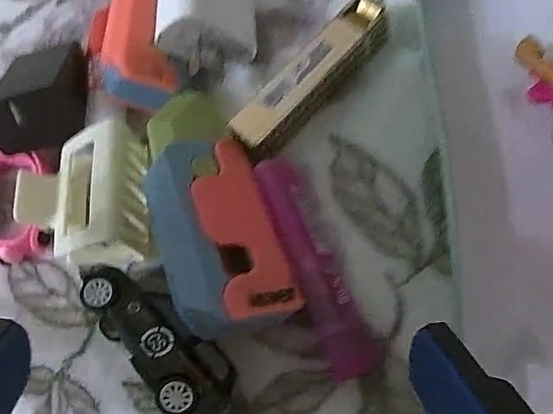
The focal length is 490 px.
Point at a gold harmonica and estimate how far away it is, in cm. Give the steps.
Location: (311, 75)
Endpoints: (292, 54), (333, 95)
Span in the image = sqrt((333 - 292)^2 + (95 - 54)^2) = 58 px
Real span: about 2.3 cm
Distance = focal length * real span / span in the image = 490 * 2.3 / 58 = 19.4 cm
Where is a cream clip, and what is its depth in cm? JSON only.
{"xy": [98, 207], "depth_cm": 17.5}
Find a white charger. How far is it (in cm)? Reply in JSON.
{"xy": [207, 3], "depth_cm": 19.1}
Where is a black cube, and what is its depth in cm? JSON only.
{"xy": [38, 99], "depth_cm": 20.0}
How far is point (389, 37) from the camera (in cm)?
19.7
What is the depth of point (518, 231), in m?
0.148
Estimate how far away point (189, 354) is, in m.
0.148
